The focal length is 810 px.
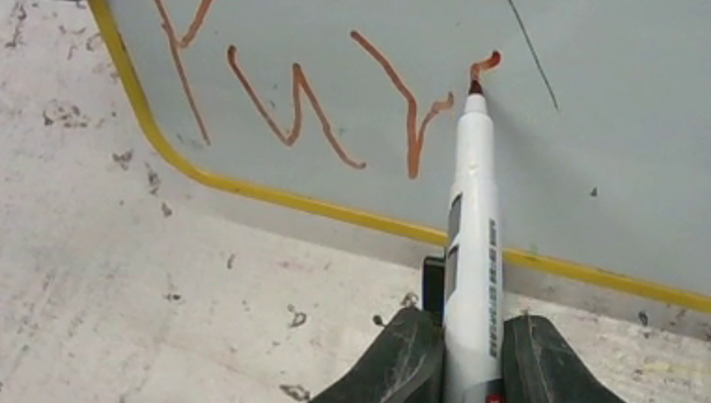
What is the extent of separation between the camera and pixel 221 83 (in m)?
0.223

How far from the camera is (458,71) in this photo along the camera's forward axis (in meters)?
0.181

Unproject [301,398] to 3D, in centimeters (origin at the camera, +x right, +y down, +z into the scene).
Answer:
(-1.6, 6.0, 25.2)

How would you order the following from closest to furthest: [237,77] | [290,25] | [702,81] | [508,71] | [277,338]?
[702,81]
[508,71]
[290,25]
[237,77]
[277,338]

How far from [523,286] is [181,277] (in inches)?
4.56

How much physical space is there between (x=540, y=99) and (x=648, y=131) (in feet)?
0.081

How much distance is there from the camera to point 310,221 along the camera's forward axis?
27.3 centimetres

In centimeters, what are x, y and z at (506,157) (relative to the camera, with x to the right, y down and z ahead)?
(3.7, -1.0, 19.3)

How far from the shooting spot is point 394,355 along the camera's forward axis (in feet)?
0.377

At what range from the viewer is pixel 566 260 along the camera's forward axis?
20.7 cm

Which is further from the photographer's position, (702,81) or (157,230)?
(157,230)

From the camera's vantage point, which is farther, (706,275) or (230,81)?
(230,81)

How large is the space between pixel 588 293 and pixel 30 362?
7.42 inches

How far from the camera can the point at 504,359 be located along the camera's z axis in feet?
0.410

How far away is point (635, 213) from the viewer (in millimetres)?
185

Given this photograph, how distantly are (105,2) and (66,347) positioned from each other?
12.5cm

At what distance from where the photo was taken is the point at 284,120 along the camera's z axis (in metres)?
0.222

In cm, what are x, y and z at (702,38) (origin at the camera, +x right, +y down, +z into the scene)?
(6.5, -3.1, 14.5)

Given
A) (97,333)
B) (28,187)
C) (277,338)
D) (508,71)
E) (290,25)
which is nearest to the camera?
(508,71)

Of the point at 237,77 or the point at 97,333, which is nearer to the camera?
the point at 237,77

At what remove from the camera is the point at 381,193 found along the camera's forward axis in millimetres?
225

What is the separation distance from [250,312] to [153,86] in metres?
0.078
